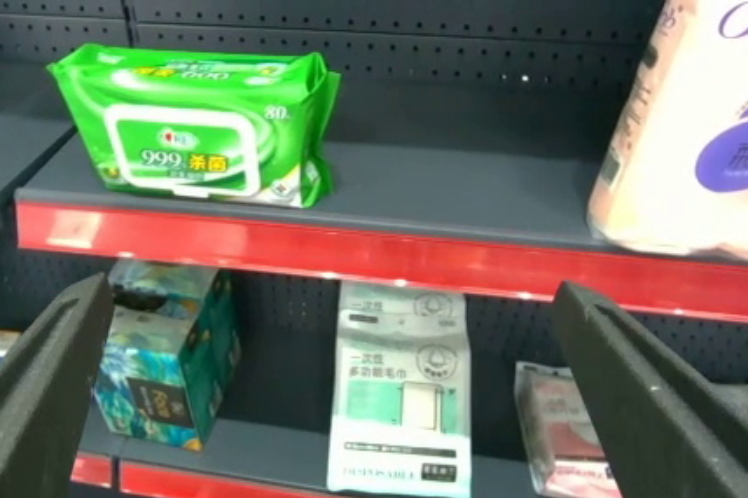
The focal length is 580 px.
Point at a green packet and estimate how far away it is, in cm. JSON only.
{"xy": [201, 123], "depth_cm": 39.2}
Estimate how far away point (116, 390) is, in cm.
64.8
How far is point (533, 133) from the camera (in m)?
0.546
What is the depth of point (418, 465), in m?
0.665
